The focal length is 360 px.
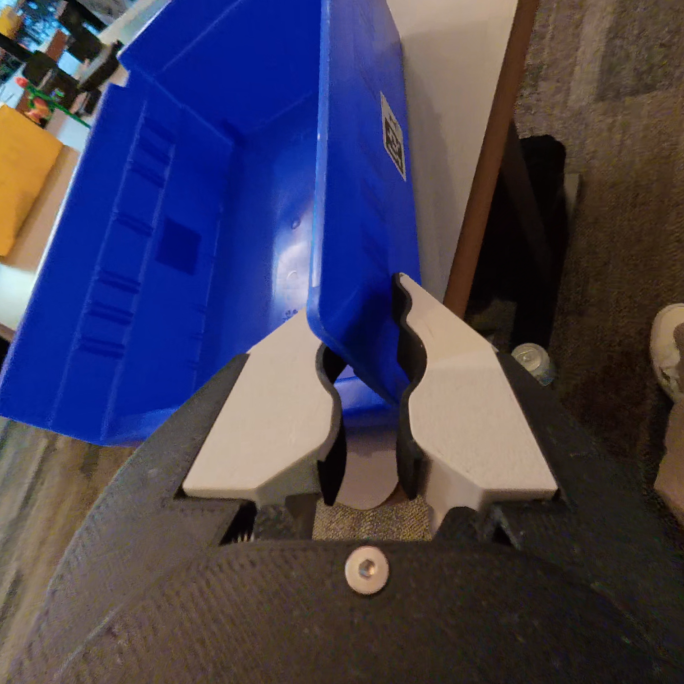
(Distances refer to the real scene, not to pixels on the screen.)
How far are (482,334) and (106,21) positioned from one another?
405.3 cm

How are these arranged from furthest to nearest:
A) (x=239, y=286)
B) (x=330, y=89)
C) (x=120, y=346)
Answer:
(x=239, y=286) → (x=120, y=346) → (x=330, y=89)

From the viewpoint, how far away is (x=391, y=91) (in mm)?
194

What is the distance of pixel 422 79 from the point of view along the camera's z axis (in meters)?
0.231

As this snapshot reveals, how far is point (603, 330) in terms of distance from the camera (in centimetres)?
68.6

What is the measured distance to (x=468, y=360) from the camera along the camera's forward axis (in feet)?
0.300

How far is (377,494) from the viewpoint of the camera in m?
0.177

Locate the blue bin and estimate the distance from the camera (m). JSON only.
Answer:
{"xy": [231, 180], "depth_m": 0.336}

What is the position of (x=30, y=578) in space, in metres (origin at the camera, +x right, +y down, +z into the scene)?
(-1.335, 1.015, 1.784)

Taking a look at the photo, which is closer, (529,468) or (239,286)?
(529,468)

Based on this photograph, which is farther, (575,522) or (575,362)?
(575,362)

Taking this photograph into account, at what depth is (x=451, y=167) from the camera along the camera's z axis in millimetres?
199

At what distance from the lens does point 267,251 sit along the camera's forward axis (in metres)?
0.276

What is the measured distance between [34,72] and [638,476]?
1.506 meters

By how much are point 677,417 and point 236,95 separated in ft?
1.557

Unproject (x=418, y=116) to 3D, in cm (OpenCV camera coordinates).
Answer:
(5.1, -14.8, 22.4)

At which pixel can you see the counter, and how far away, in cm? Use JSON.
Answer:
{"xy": [451, 30], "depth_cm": 22.7}

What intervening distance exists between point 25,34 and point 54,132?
13.432 ft

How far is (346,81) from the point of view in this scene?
13.3cm
